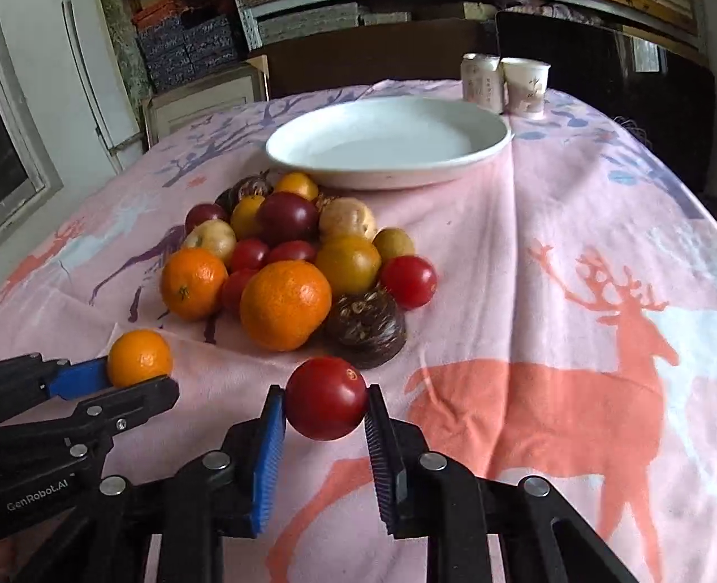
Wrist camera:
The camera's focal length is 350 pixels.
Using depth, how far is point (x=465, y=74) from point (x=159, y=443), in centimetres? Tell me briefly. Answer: 54.5 cm or so.
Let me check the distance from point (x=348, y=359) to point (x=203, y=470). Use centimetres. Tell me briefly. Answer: ~10.1 cm
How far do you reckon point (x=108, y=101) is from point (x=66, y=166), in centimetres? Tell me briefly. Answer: Close to 37.2 cm.
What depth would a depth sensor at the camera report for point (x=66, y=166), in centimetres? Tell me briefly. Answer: Approximately 97.5 cm.
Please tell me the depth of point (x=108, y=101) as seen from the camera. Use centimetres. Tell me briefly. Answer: Depth: 108.5 cm.
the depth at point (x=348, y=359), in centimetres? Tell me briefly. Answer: Its depth is about 16.1 cm.
